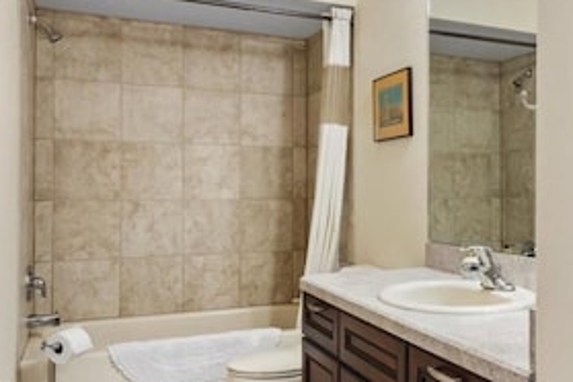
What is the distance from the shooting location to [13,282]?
2.72m

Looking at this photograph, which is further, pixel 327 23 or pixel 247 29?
pixel 247 29

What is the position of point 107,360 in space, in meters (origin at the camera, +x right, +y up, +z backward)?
(-0.80, -0.79, -3.05)

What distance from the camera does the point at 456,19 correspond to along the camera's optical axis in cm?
236

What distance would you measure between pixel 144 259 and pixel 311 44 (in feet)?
5.52

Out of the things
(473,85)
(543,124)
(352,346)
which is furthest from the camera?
(473,85)

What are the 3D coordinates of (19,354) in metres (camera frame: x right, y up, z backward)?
(-1.13, -0.72, -2.94)

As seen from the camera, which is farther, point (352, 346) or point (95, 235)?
point (95, 235)

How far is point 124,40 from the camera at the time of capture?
12.6 ft

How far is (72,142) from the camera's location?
3.77 meters

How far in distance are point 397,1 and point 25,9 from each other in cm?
174

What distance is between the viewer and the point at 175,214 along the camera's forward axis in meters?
3.92

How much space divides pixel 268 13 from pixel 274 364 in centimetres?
176

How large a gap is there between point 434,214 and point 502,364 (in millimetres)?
1379

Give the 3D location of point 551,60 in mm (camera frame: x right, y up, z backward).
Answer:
(457, 226, -1012)

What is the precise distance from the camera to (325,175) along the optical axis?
10.2 feet

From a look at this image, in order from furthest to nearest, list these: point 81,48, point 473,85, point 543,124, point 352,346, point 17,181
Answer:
1. point 81,48
2. point 17,181
3. point 473,85
4. point 352,346
5. point 543,124

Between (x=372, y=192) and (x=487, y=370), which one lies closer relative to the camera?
(x=487, y=370)

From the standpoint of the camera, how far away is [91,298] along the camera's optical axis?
3.77m

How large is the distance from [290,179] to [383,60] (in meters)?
1.39

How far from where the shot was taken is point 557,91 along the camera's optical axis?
995 mm

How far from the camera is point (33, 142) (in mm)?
3642

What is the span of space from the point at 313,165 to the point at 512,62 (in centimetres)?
210
